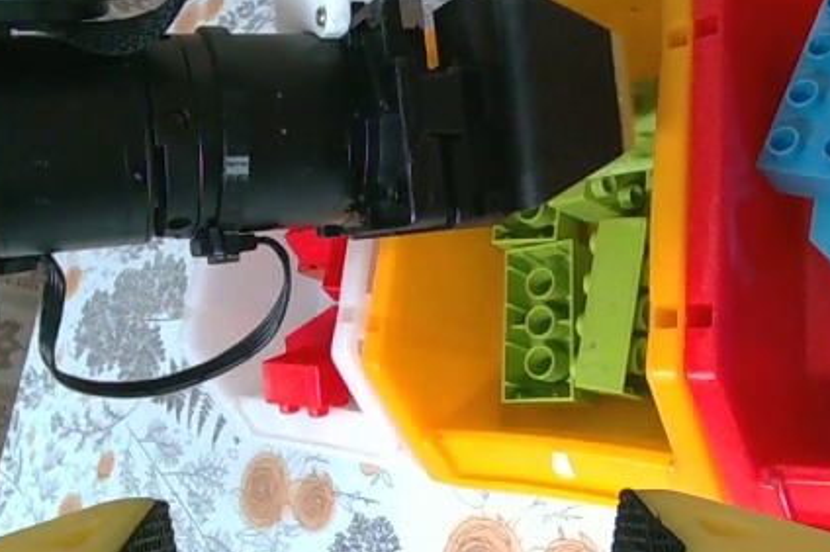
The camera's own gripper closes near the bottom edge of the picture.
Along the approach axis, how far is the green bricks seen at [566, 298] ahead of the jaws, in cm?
20 cm
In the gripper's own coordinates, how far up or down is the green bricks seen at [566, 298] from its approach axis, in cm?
8 cm down
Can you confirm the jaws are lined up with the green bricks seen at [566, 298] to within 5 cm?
nope
